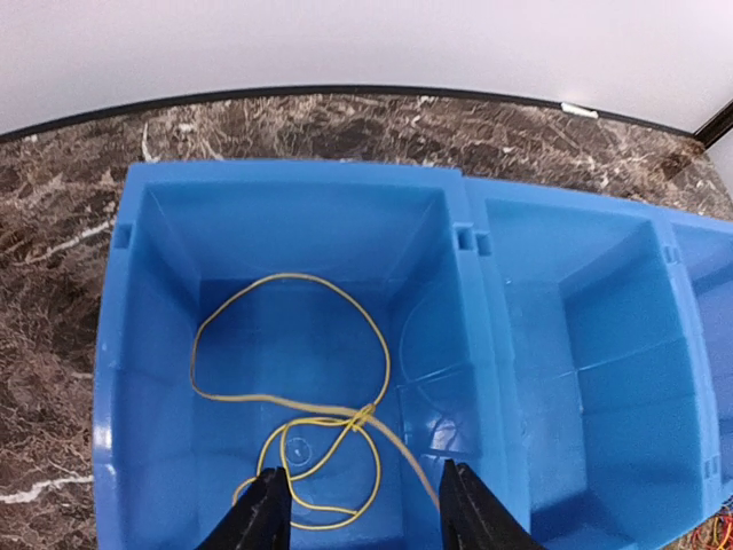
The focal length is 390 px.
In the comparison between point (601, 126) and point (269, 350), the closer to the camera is point (269, 350).
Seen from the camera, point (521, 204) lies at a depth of 183 mm.
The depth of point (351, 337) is 251 mm.
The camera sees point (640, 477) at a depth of 189 mm.
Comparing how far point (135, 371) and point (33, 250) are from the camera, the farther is point (33, 250).
